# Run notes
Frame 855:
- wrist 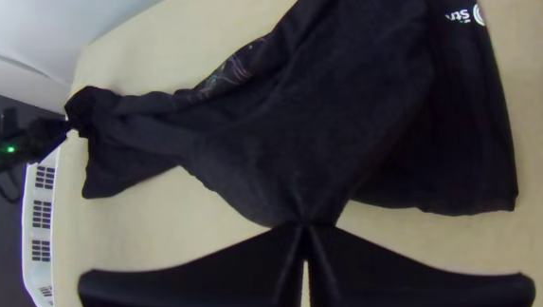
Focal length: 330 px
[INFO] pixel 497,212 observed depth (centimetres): 20
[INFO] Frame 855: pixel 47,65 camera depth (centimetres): 85
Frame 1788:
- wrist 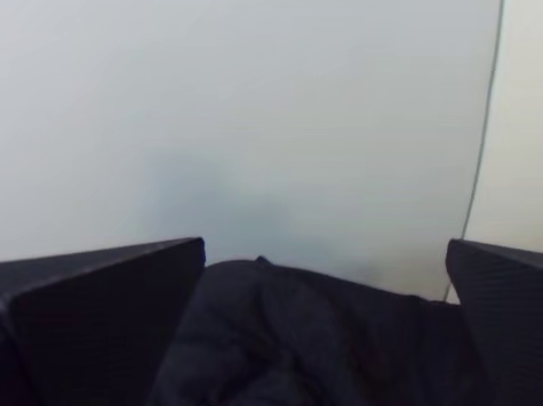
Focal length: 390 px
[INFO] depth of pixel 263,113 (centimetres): 44
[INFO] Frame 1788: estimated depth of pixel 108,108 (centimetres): 39
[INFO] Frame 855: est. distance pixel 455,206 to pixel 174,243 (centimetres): 32
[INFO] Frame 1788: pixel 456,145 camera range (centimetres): 56
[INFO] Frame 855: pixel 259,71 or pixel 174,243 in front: pixel 259,71
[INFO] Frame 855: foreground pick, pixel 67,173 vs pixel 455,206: pixel 455,206
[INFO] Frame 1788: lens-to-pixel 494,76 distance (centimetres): 52
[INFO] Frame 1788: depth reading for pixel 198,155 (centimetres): 44
